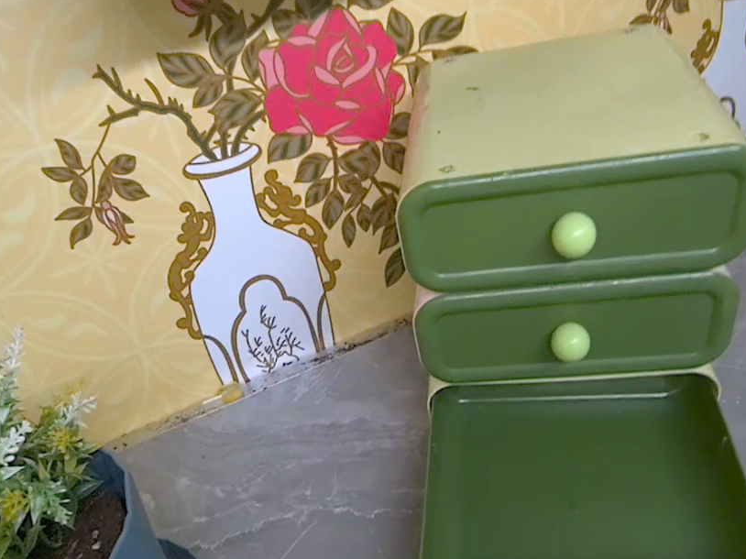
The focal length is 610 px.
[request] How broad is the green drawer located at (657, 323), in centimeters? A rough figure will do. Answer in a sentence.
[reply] The green drawer located at (657, 323) has a width of 6 cm.
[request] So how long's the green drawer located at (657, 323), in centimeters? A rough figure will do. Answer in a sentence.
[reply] The longest measurement of the green drawer located at (657, 323) is around 18 cm.
